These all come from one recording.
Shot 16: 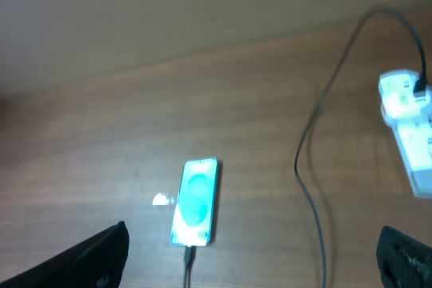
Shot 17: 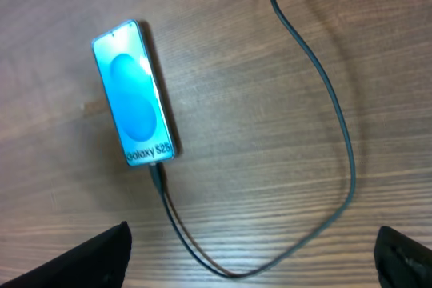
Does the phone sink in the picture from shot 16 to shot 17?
no
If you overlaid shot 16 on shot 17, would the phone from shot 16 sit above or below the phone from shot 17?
below
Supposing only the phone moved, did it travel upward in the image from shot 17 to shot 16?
no
